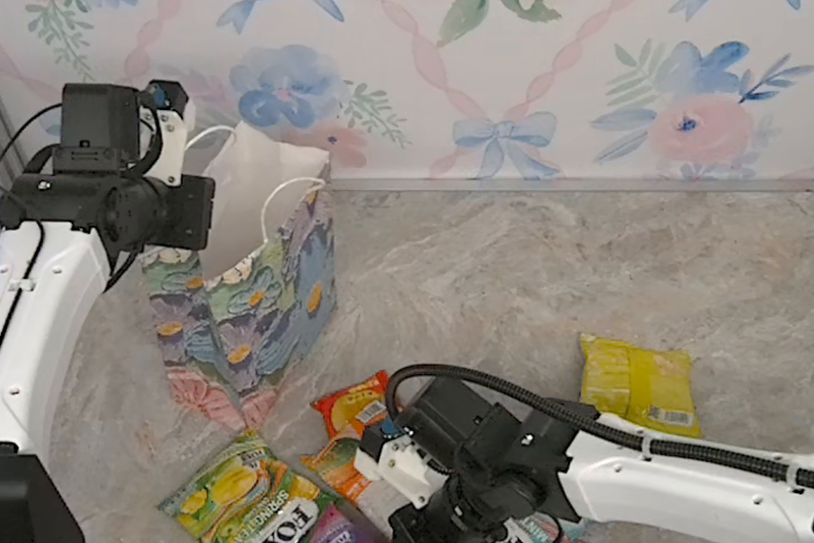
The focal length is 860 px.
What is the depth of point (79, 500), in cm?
93.6
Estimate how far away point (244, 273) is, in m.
0.81
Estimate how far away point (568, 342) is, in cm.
106.7
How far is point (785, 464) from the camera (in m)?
0.52
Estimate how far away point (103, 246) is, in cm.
59.9
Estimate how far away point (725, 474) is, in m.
0.53
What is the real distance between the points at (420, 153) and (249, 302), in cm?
47.7
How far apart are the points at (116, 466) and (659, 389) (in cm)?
61.6
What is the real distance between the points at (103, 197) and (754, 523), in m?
0.47
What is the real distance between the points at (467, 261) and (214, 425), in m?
0.39
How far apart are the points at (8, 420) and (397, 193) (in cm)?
80.2
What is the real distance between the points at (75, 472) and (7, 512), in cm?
53.1
